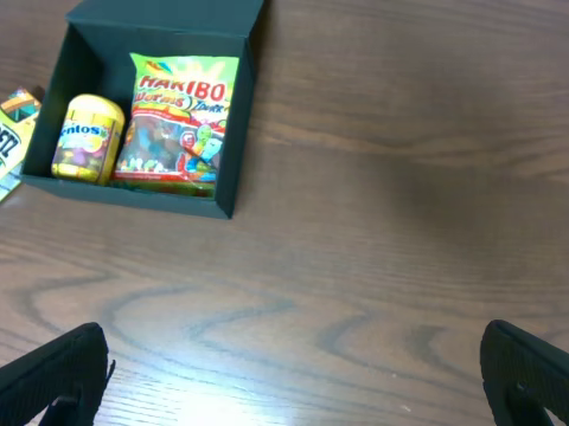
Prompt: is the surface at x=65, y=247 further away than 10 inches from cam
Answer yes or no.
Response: yes

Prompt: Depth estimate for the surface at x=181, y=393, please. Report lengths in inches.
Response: 15.5

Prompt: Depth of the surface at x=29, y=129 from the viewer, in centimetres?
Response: 43.7

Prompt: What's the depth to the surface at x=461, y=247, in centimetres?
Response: 41.9

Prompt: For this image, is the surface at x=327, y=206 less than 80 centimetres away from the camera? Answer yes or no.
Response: yes

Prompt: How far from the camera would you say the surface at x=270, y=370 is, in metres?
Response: 0.396

